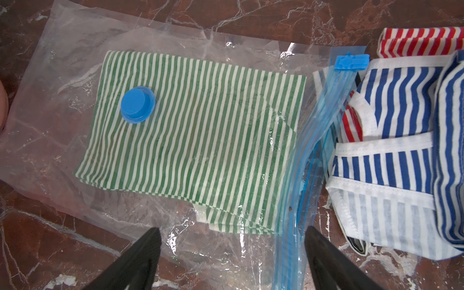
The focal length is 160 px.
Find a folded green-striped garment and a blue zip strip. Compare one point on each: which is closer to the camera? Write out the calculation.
Folded green-striped garment: at (195, 137), depth ≈ 22.8 cm
Blue zip strip: at (300, 172), depth ≈ 19.9 cm
Comparison: 19.9 < 22.8
Answer: blue zip strip
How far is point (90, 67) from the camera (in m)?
0.26
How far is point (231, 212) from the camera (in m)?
0.21
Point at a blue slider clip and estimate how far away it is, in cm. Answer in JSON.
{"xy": [351, 61], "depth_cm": 17.8}
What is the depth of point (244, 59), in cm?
23.8
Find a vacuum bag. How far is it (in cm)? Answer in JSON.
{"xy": [62, 75], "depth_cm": 26.7}
